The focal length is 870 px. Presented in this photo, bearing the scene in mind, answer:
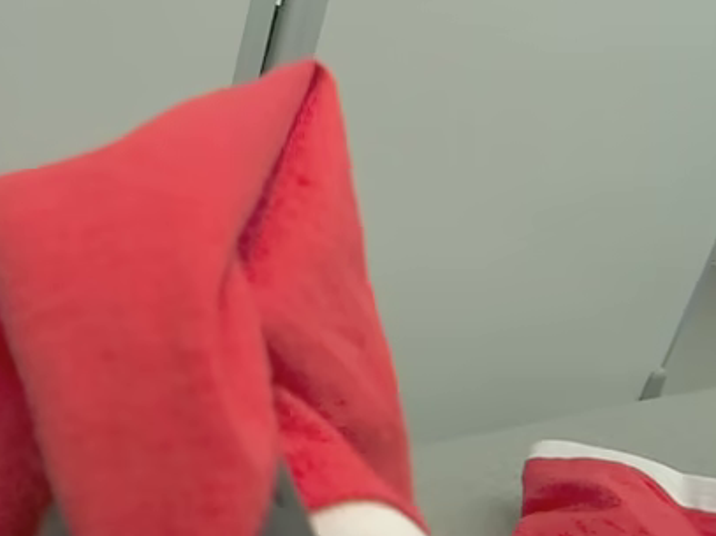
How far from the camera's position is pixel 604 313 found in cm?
135.4

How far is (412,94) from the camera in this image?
2.894 feet

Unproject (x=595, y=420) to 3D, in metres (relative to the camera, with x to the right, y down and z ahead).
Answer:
(0.206, 0.136, 0.823)

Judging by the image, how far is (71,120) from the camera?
62.4 cm

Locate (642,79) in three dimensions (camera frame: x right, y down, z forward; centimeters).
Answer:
(33.8, -22.8, 117.0)

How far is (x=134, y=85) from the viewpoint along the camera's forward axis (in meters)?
0.65

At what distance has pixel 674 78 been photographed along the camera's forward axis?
4.023ft

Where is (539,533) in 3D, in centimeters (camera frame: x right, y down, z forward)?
(9.7, 14.5, 49.5)

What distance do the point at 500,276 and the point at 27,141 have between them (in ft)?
2.20

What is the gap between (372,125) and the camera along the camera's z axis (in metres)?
0.86

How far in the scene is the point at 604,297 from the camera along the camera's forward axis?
1330 mm

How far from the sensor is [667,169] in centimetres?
131.2

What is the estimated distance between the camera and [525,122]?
3.378 ft
